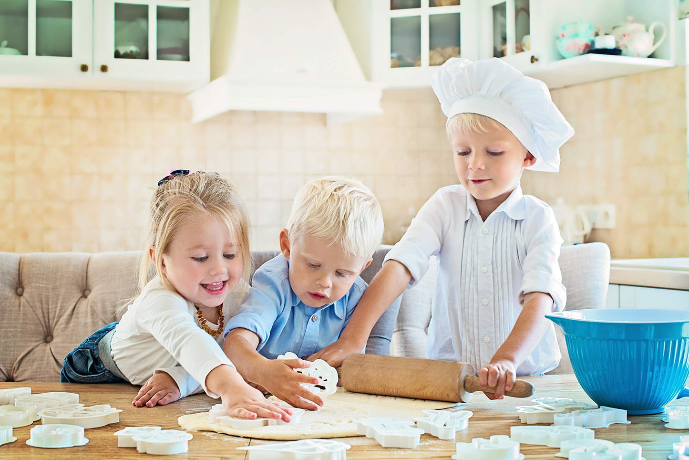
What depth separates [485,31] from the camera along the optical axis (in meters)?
2.87

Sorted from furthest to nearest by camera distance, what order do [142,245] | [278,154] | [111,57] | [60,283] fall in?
1. [278,154]
2. [111,57]
3. [60,283]
4. [142,245]

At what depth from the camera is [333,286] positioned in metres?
1.14

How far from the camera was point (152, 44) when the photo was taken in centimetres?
269

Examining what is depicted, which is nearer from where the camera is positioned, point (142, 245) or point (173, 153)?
point (142, 245)

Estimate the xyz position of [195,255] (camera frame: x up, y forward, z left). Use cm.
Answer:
(-4, 107, 24)

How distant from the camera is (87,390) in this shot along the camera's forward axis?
1.00 metres

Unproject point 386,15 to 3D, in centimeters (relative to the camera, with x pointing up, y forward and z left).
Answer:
(93, 287, -18)

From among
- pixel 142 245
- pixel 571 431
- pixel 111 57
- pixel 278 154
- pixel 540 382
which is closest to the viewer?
pixel 571 431

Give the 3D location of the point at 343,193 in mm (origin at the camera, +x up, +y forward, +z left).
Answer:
(65, 1169, 2)

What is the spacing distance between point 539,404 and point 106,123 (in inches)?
101

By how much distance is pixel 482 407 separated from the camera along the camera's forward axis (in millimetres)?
858

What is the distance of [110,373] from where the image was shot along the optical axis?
3.94 feet

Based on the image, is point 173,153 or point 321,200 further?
point 173,153

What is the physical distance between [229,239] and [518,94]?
0.59 metres

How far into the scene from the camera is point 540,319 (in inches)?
42.7

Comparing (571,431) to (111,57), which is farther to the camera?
(111,57)

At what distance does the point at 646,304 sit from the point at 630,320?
1.22 m

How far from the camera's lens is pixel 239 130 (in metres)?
3.09

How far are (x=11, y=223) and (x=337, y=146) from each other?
150 centimetres

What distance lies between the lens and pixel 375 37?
2.87 m

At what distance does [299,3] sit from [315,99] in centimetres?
47

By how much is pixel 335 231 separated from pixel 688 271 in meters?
1.27
